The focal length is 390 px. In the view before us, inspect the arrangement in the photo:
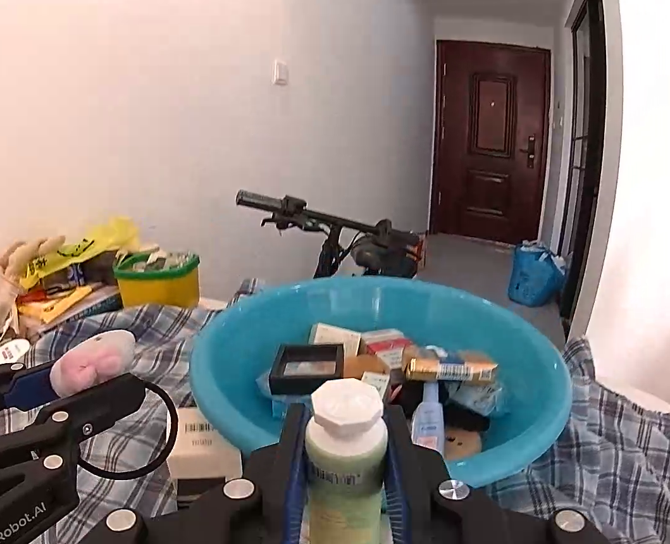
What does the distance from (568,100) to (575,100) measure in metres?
0.105

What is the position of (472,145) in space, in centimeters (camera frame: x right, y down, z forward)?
(140.4, -134.2, 372.3)

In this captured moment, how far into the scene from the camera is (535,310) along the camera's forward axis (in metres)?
2.377

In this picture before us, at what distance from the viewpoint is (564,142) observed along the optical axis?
2.618m

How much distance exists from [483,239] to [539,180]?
904 mm

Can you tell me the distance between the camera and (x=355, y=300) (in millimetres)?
493

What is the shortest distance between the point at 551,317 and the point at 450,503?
261.6cm

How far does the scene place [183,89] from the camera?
94.2 cm

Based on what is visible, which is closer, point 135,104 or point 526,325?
point 526,325

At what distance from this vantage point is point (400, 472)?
0.266ft

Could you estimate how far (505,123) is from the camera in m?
3.494

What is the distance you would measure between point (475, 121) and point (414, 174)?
3.542 feet

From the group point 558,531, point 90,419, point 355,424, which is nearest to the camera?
point 558,531

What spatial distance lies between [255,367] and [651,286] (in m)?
1.522

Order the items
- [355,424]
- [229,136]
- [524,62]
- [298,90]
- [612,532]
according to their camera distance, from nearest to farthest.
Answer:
[355,424] → [612,532] → [229,136] → [298,90] → [524,62]

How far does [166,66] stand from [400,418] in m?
1.071

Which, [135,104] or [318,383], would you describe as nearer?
[318,383]

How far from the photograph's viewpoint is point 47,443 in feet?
0.320

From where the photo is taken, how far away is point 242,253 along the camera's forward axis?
133.9 centimetres

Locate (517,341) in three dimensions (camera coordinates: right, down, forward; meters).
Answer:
(0.191, 0.069, 0.371)

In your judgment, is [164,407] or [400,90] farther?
[400,90]

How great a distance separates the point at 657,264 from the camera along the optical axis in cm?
112.3

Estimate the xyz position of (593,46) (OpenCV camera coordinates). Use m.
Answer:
(1.529, -1.421, 1.668)
